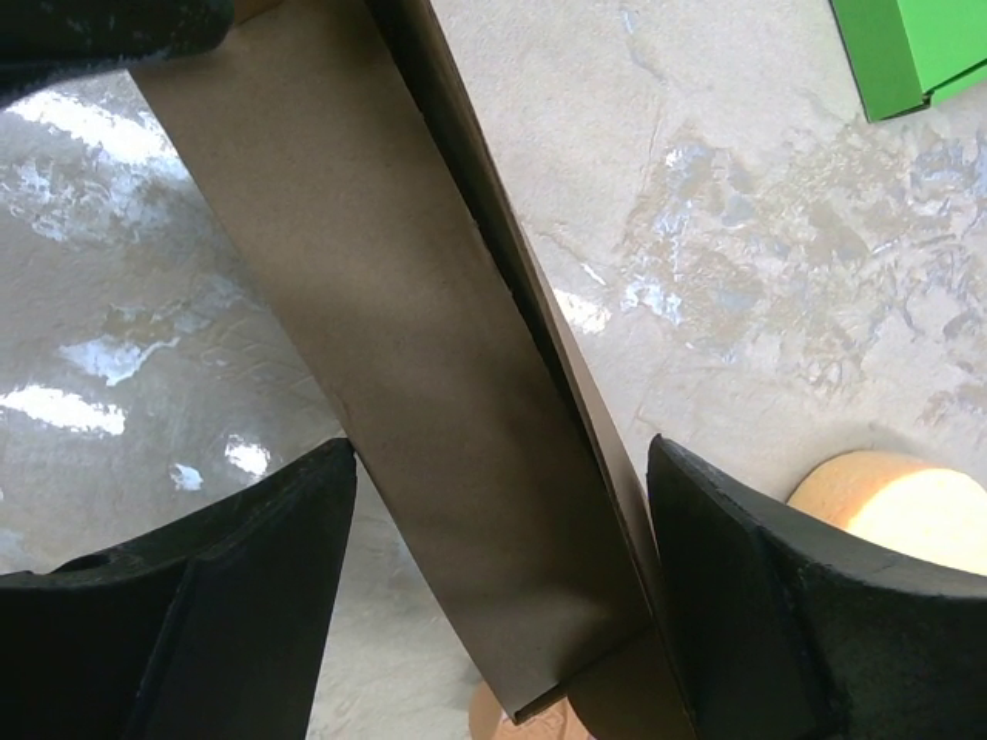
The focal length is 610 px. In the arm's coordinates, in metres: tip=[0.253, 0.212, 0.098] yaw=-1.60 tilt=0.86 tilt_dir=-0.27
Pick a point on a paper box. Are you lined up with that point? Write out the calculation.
Paper box: pixel (916, 53)
Going straight down, the gripper lands at: (500, 452)
Offset right in the image ≈ 0.191 m
Offset up in the image ≈ 0.147 m
Image right, in the arm's axes = (cos(yaw), sin(yaw)) = (cos(-1.60), sin(-1.60)) = (-0.029, -1.000)
Image up, in the arm's axes = (-sin(yaw), cos(yaw)) = (1.000, -0.029)
Move = offset right × image right + offset up × image up = 0.191 × (-0.029, -1.000) + 0.147 × (1.000, -0.029) = (0.141, -0.195) m
New position = tip + move = (0.253, 0.212) + (0.141, -0.195) = (0.394, 0.017) m
Distance to move = √(0.141² + (-0.195)²) = 0.241 m
Lined up (within 0.02 m)? 0.241 ≥ 0.02, so no
